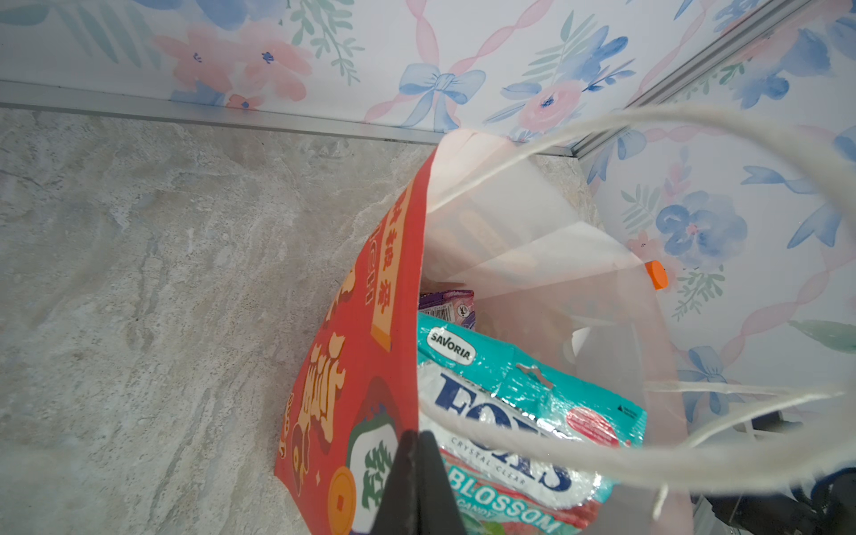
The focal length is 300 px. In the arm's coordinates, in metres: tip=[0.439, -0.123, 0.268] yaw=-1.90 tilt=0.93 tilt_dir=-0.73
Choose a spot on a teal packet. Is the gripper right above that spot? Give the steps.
Teal packet: pixel (483, 380)
Where the gripper would land: (300, 413)
Gap right in the image ~ 0.045 m
Gap up in the image ~ 0.021 m
Image right, in the arm's axes = (cos(yaw), sin(yaw)) = (cos(-1.90), sin(-1.90)) = (-0.323, -0.946)
Image up, in the arm's axes = (-sin(yaw), cos(yaw)) = (0.946, -0.323)
Move = gap right * image right + gap up * image up = 0.045 * (-0.323, -0.946) + 0.021 * (0.946, -0.323) = (0.005, -0.049) m
Goal = tip + move = (0.439, -0.123) + (0.005, -0.049) = (0.444, -0.172) m
Distance to move = sqrt(0.005**2 + (-0.049)**2) = 0.049 m
Lined up (within 0.02 m)? 0.049 >= 0.02, so no
